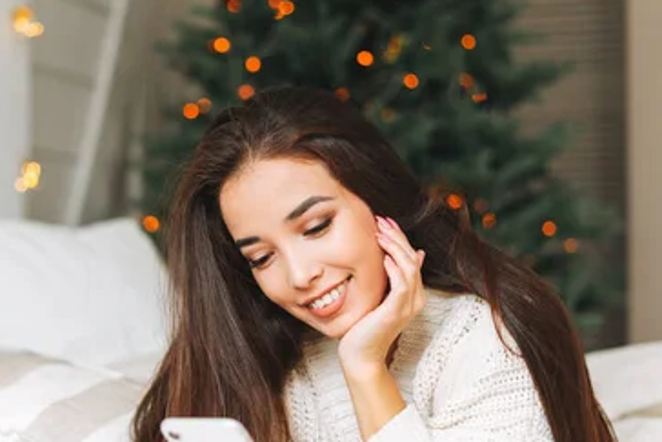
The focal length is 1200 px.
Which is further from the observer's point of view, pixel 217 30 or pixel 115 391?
pixel 217 30

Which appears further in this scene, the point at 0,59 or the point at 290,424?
the point at 0,59

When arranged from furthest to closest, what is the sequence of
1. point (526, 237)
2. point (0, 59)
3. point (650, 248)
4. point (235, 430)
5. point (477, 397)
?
point (650, 248) → point (526, 237) → point (0, 59) → point (477, 397) → point (235, 430)

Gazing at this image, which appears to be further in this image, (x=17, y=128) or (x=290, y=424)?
(x=17, y=128)

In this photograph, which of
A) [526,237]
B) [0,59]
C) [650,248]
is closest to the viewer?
[0,59]

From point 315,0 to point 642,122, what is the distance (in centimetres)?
136

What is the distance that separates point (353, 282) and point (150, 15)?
2961 millimetres

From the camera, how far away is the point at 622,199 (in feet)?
14.6

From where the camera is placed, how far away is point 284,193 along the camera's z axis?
1.30 metres

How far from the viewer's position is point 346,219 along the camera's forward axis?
130 cm

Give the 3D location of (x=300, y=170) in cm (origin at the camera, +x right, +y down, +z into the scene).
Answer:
(-3, -6, 133)

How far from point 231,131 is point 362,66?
78.8 inches

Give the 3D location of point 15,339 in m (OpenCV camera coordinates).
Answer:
(-0.54, 0.20, 2.04)

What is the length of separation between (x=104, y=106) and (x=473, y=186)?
116cm

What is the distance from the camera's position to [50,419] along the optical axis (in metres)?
1.53

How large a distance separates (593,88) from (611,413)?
287cm

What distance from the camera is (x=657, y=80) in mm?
4031

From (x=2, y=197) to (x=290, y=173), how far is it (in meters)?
1.55

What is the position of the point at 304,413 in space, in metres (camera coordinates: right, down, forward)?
(-0.03, 0.24, 1.47)

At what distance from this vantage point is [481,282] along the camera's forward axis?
4.62ft

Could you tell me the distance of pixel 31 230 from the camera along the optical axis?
2.30 m

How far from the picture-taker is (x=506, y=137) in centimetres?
323

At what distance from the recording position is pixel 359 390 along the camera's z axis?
125 cm
